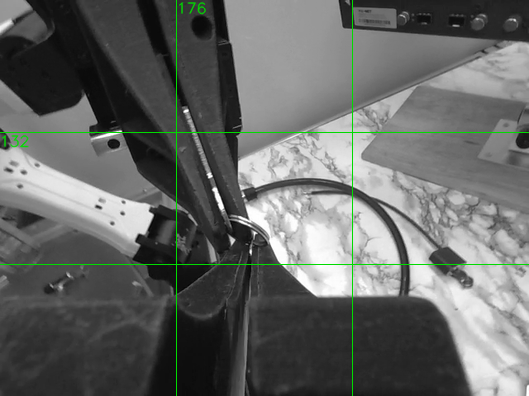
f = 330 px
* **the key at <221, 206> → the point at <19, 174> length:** 376 mm.
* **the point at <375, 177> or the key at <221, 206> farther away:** The point at <375, 177>.
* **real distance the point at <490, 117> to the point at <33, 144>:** 828 mm.
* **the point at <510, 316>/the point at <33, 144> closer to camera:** The point at <510, 316>.
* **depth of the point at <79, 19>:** 122 mm.
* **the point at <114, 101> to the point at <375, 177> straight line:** 495 mm.
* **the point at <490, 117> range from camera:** 556 mm.
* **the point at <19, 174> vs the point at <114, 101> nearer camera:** The point at <114, 101>.
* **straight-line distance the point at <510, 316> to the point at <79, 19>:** 486 mm.
